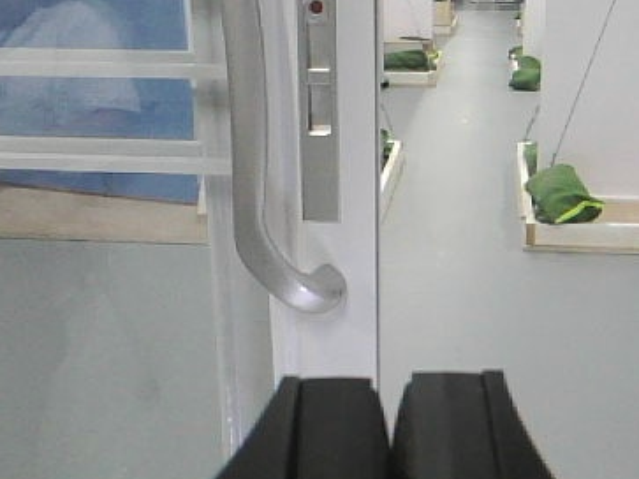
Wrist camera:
camera range to the surface at [240, 20] (cm) = 55.1
closer one (the surface at [481, 420], the surface at [164, 222]) = surface at [481, 420]
distance between the surface at [164, 222] and the surface at [134, 147] (cm) = 5.8
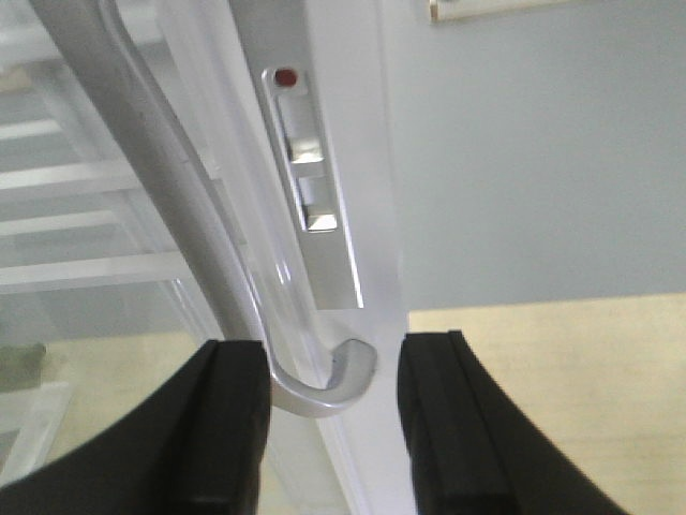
camera range to the surface at [590, 134] (cm) = 164.2
closer one (the surface at [249, 382], the surface at [667, 187]) = surface at [249, 382]
distance between the surface at [667, 187] and the surface at [174, 114] (cm) = 164.6
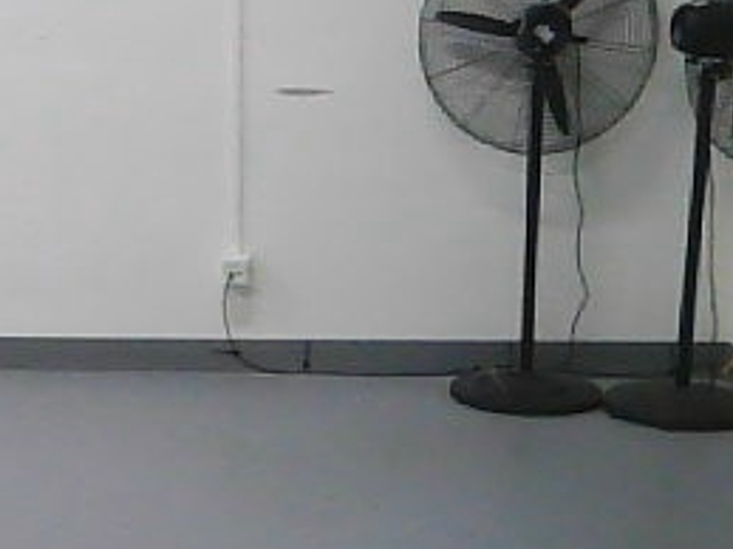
camera range to the surface at [26, 468] (cm) = 302.2
distance between the surface at [26, 468] and the surface at [162, 496] (cm) = 35.7
